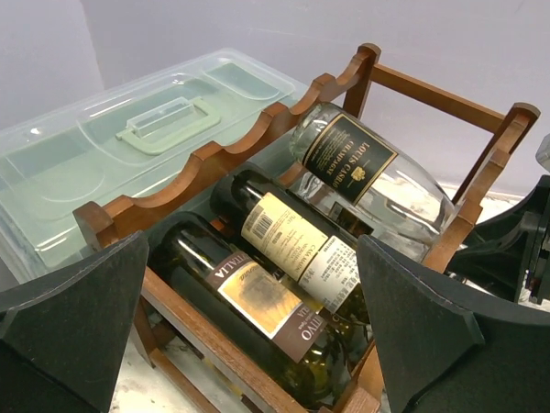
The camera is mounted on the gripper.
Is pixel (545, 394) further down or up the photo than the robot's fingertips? Down.
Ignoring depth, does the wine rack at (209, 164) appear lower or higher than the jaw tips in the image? Higher.
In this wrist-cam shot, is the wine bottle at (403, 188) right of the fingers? Yes.
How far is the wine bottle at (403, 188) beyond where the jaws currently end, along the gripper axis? 15.8cm.
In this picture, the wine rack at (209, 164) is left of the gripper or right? Left.
